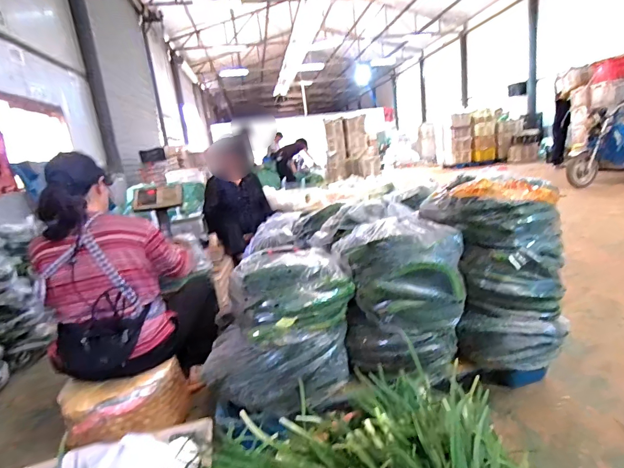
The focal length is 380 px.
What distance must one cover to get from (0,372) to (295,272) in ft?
4.621

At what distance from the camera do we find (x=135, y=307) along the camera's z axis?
1225 millimetres

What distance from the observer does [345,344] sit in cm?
114.4

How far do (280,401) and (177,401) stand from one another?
1.509 feet

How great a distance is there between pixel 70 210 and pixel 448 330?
1190 mm

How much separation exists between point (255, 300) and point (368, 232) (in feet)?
1.289

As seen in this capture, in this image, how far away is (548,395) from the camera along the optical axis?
1.190 metres

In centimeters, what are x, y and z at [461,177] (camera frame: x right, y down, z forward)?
(53.7, -20.1, 132.0)

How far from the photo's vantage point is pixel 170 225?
2.007 metres

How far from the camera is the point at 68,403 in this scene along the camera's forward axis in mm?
1171

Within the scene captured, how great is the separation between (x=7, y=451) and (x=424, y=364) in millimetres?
1342

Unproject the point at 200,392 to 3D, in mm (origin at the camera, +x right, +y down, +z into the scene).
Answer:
(-388, 561, 1377)

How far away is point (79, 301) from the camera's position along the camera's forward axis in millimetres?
1170

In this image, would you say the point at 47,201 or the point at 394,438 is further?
the point at 47,201

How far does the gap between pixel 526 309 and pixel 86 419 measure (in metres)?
1.329

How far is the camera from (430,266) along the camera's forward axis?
105.5cm

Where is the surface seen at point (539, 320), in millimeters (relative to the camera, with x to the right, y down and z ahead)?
(686, 262, 1095)

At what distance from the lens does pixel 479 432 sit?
1.606 ft

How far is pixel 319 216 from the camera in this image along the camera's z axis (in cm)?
169.2

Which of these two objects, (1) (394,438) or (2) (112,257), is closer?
(1) (394,438)
